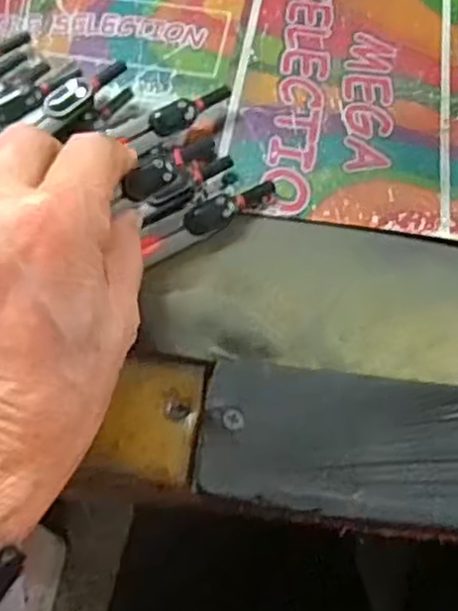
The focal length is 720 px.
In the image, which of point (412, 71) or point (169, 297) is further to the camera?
point (412, 71)

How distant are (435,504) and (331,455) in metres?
0.039

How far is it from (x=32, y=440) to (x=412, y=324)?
0.158m

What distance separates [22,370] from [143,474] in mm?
84

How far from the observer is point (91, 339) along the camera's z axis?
0.218 meters

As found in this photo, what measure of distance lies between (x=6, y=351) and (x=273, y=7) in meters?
0.255

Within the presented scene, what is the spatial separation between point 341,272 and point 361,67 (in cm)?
12.1

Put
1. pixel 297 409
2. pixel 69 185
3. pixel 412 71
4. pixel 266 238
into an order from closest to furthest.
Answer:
pixel 69 185 → pixel 297 409 → pixel 266 238 → pixel 412 71

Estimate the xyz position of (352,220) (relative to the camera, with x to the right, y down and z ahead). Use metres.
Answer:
(0.055, -0.037, 0.315)

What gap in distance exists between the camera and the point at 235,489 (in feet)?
0.861

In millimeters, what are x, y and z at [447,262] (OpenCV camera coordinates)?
(95, -18, 308)

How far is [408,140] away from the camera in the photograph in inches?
13.24

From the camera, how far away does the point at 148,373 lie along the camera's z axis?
0.935 feet

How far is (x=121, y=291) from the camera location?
0.797 feet

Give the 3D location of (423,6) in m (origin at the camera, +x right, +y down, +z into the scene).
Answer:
(0.108, -0.165, 0.375)

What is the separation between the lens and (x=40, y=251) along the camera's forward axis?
0.209 m

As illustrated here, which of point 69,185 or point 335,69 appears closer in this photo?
point 69,185

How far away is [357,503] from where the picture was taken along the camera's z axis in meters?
0.260

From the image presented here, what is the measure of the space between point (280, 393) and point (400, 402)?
0.148 ft

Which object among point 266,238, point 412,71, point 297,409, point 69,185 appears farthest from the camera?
point 412,71

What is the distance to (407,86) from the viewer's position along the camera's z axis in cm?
34.9

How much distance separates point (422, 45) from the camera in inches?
14.28

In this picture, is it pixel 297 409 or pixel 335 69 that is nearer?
pixel 297 409
